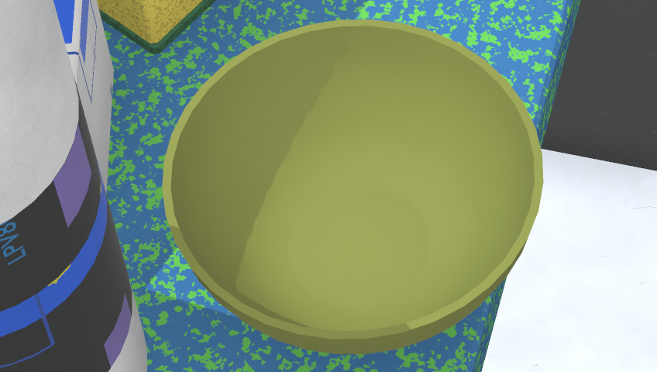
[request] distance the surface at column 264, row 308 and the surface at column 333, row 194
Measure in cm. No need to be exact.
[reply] 6 cm
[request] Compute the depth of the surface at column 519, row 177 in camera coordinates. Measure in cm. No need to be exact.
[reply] 76 cm
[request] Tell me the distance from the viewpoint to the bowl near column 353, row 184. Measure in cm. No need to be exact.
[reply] 80 cm
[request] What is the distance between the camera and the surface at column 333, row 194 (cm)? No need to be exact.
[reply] 80 cm
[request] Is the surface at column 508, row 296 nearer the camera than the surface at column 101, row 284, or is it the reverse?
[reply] the surface at column 101, row 284
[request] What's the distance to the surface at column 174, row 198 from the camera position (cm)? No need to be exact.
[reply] 75 cm
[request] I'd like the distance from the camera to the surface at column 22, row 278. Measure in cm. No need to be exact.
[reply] 64 cm
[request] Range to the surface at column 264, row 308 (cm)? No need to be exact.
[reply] 76 cm
